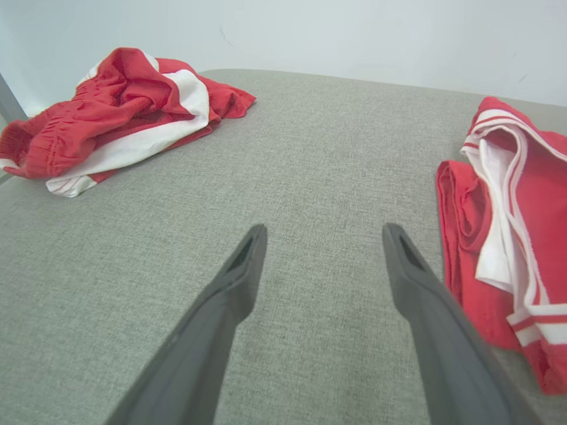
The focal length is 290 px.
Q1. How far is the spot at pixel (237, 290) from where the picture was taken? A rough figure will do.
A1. 8 cm

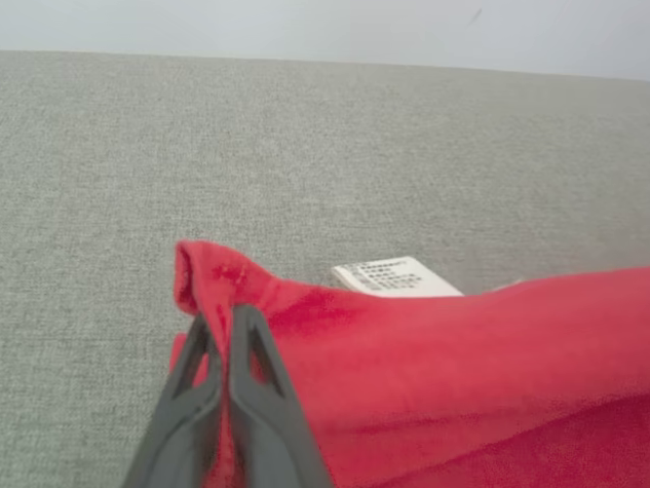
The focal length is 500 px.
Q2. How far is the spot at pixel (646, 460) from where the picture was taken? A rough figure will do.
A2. 15 cm

